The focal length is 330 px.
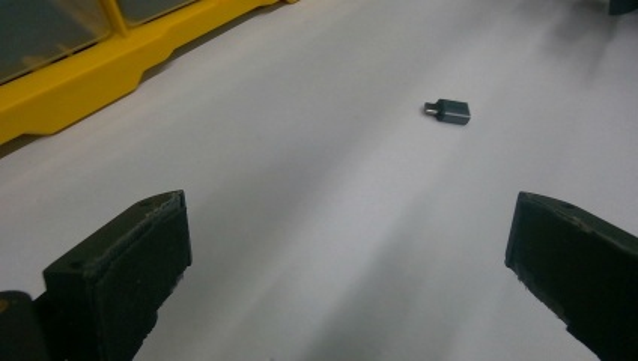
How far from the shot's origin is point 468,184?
179 millimetres

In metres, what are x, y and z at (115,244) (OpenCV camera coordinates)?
(-0.038, 0.012, 0.061)

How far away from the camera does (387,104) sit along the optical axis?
208mm

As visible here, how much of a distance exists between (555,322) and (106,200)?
0.209 m

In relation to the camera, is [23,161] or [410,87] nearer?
[23,161]

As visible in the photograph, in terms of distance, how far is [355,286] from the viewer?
5.55 inches

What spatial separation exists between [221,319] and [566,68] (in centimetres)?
30.0

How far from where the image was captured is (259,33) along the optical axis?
23.6 cm

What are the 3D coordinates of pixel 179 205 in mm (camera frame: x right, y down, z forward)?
(-35, 6, 83)

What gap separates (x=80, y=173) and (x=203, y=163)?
2.27 inches

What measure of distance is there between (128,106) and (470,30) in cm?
26.4

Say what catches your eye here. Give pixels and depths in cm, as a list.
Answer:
- adapter (449,110): 19.9 cm

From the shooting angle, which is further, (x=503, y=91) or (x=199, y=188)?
(x=503, y=91)

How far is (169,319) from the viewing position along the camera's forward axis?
12.6 centimetres

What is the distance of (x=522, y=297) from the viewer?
14.6cm

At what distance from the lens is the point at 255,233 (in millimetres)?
150

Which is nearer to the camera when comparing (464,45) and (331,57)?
(331,57)

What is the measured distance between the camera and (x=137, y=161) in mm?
164
